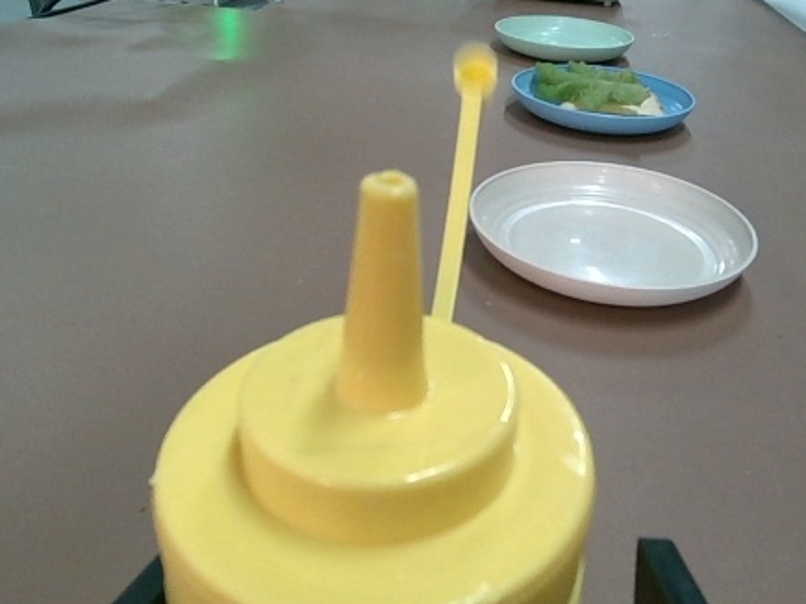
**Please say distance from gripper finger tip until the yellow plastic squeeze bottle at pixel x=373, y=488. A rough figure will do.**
roughly 9cm

